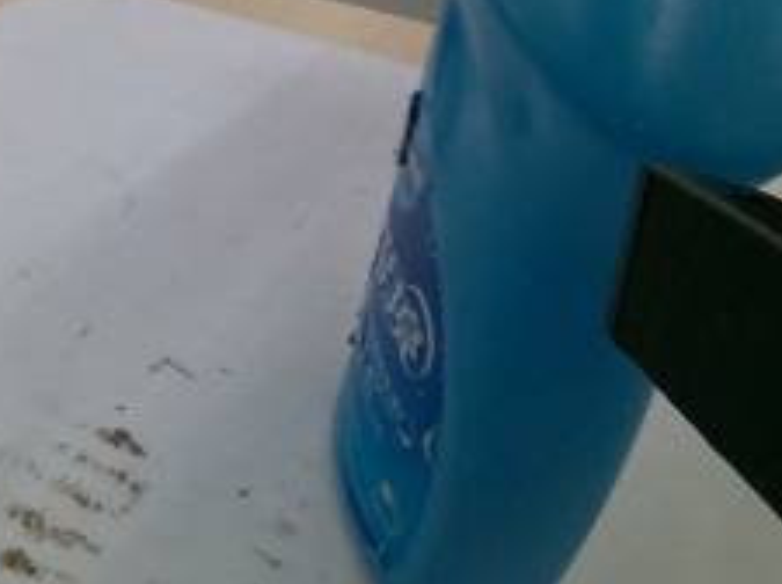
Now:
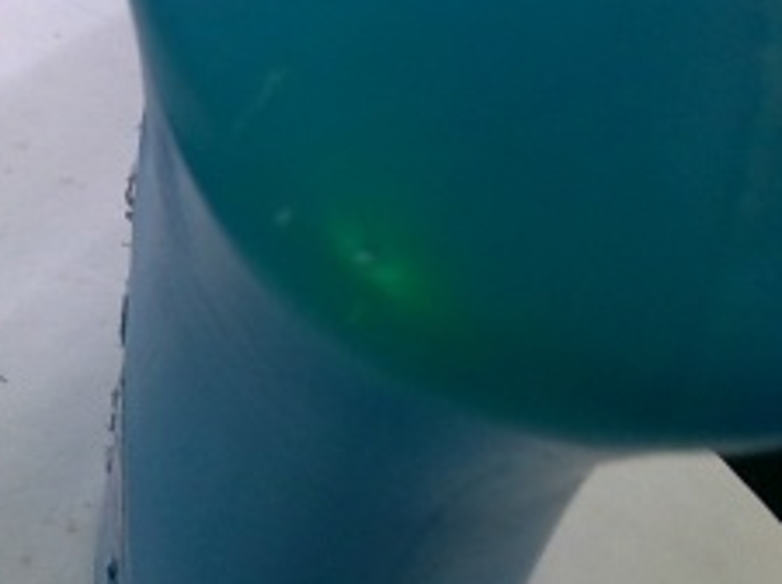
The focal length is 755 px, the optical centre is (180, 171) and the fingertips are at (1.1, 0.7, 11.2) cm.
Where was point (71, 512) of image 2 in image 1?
[303, 455]
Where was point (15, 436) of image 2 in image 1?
[250, 408]
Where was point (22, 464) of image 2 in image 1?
[261, 426]
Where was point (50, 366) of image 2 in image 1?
[263, 362]
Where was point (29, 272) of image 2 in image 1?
[227, 301]
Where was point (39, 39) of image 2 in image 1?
[184, 136]
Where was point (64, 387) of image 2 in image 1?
[277, 375]
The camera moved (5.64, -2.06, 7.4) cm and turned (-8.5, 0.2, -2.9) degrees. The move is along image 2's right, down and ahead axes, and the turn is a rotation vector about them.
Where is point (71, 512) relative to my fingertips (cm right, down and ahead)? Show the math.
Match in image 1: (303, 455)
Lens distortion: small
With the camera's turn undone = (303, 455) rotated by (8.5, -0.2, 2.9) degrees = (284, 338)
Shift in x = 284 - 71 = 213 px
Pixels from centre = 284 - 180 = 104 px
Depth = (focal length * move right - pixels from centre * move ahead) / shift = (755 * 5.64 - 104 * 7.4) / 213 = (4258.2 - 769.6) / 213 = 3488.6 / 213 = 16.4 cm
Right of the camera = (x - centre x) * depth / focal length = (71 - 180) * 16.4 / 755 = -2.4 cm
Down from the camera = (y - centre y) * depth / focal length = (512 - 171) * 16.4 / 755 = 7.4 cm
Offset = (right, down, depth) - fingertips = (-2.4, 7.4, 16.4) - (1.1, 0.7, 11.2) = (-3.5, 6.7, 5.2) cm
Between the fingers? no
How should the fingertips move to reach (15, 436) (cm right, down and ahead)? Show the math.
Match in image 1: (250, 408)
Lens distortion: small
With the camera's turn undone = (250, 408) rotated by (8.5, -0.2, 2.9) degrees = (236, 293)
Shift in x = 236 - 15 = 221 px
Pixels from centre = 236 - 180 = 56 px
Depth = (focal length * move right - pixels from centre * move ahead) / shift = (755 * 5.64 - 56 * 7.4) / 221 = (4258.2 - 414.4) / 221 = 3843.8 / 221 = 17.4 cm
Right of the camera = (x - centre x) * depth / focal length = (15 - 180) * 17.4 / 755 = -3.8 cm
Down from the camera = (y - centre y) * depth / focal length = (436 - 171) * 17.4 / 755 = 6.1 cm
Offset = (right, down, depth) - fingertips = (-3.8, 6.1, 17.4) - (1.1, 0.7, 11.2) = (-4.9, 5.4, 6.2) cm
Between the fingers? no
